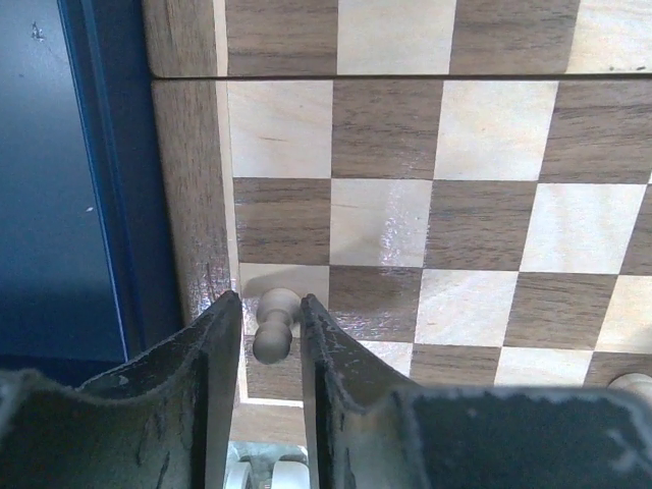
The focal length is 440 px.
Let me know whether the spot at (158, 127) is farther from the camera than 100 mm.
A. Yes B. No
A
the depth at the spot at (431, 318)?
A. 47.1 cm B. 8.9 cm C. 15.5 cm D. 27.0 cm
C
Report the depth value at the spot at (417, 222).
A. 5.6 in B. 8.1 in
A
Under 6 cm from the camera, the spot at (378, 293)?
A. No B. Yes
A
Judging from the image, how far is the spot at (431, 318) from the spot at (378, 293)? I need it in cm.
2.1 cm
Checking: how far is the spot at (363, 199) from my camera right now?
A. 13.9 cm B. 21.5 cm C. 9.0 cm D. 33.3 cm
A
